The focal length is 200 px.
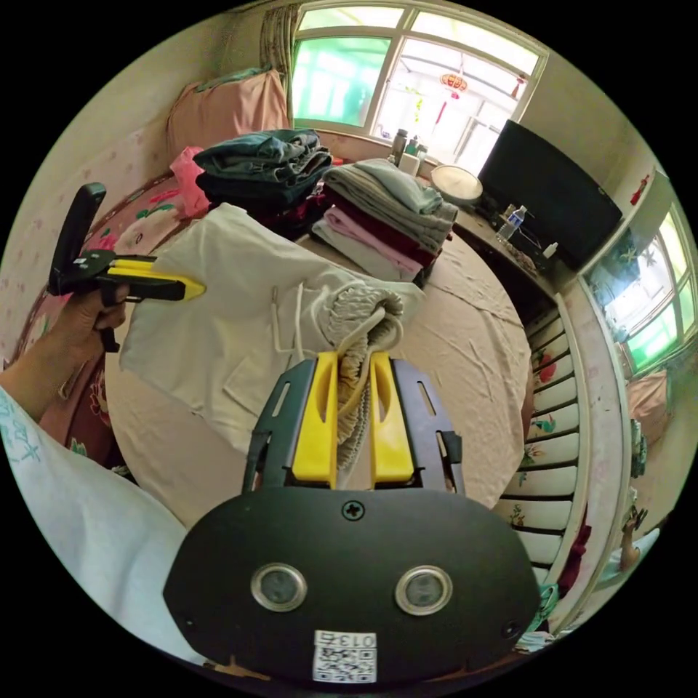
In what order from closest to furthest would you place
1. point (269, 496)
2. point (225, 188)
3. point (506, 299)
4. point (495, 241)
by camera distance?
point (269, 496) → point (225, 188) → point (506, 299) → point (495, 241)

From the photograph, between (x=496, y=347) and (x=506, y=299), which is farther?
(x=506, y=299)

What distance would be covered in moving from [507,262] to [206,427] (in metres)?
1.328

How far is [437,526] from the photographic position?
39 mm

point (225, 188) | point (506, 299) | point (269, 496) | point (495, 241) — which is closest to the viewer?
point (269, 496)

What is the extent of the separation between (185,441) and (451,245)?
104.4 cm

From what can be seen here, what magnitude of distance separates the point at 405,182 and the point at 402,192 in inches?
1.56

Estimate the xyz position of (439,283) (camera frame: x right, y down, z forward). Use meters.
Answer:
(0.284, -0.228, 0.586)

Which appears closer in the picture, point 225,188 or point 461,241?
point 225,188

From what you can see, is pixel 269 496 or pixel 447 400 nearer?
pixel 269 496

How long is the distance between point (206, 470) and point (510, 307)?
1027mm

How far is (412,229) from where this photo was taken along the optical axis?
434 mm

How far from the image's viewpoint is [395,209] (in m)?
0.408

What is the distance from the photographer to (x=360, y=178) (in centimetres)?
38.9

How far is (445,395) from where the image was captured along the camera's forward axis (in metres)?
0.424

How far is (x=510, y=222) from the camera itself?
0.749 m

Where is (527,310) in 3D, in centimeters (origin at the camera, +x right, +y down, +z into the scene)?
(108.3, -27.0, 94.2)

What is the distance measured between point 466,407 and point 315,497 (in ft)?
1.563

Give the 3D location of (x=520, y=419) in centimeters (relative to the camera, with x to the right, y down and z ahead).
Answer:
(45.7, 17.2, 41.6)

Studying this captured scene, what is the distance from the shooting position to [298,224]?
0.511m

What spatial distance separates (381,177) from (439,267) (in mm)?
354

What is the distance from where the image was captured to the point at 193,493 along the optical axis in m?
0.244

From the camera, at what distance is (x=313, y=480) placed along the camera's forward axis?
0.059m
